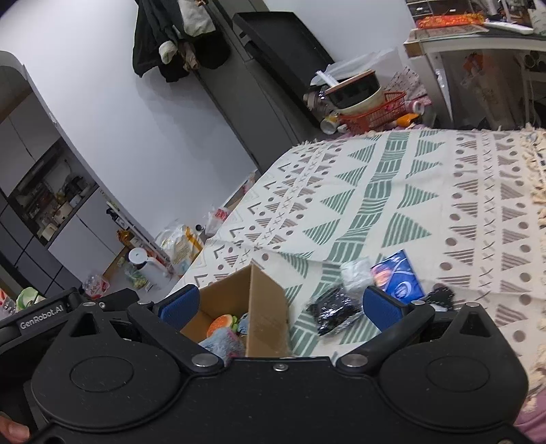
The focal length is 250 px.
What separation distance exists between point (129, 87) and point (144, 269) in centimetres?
109.9

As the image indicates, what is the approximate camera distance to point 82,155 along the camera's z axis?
3.342 feet

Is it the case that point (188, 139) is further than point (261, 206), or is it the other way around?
point (188, 139)

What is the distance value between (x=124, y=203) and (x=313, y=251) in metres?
1.23

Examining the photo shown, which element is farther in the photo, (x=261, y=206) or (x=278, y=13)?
(x=278, y=13)

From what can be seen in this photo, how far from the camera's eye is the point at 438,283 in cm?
26.3

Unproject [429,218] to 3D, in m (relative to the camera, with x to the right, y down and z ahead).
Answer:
(0.228, -0.011, 0.344)

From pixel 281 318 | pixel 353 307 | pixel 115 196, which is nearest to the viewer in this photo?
pixel 353 307

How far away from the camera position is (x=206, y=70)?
4.443 ft

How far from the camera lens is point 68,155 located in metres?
2.02

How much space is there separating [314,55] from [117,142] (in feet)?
3.63

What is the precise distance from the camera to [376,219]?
410 millimetres

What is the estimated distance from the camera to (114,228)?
6.967 ft

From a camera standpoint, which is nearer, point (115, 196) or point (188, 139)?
point (115, 196)

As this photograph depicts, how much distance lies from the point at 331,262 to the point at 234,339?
0.19 meters

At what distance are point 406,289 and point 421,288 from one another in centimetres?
1.8

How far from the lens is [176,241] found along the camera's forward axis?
50.52 inches

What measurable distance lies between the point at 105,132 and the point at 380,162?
136.4 cm

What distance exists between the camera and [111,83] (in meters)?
1.04

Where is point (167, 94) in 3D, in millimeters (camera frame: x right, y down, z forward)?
(-696, -804, 1309)

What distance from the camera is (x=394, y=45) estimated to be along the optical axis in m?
0.71

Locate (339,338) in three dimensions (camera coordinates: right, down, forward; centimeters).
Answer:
(7.5, 14.5, 29.8)

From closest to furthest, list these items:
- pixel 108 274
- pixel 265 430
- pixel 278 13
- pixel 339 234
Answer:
pixel 265 430 < pixel 339 234 < pixel 278 13 < pixel 108 274
